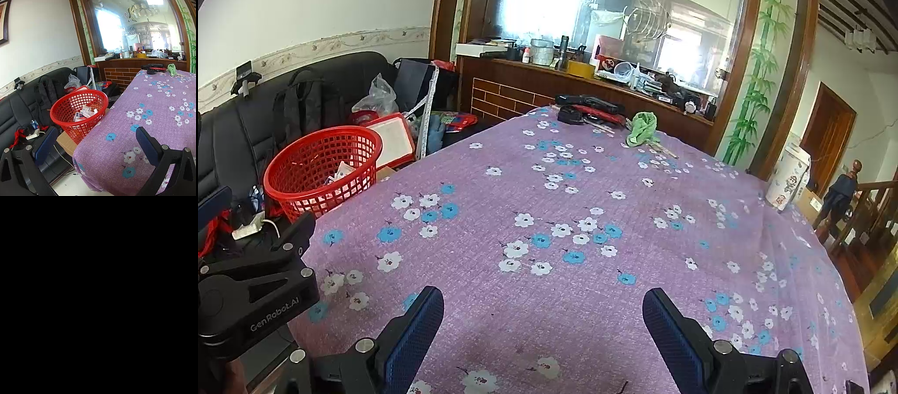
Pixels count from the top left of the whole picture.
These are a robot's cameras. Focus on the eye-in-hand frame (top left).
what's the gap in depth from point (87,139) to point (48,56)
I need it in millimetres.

967 millimeters

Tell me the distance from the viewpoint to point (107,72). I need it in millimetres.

1274 millimeters

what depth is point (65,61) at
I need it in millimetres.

1421 millimeters

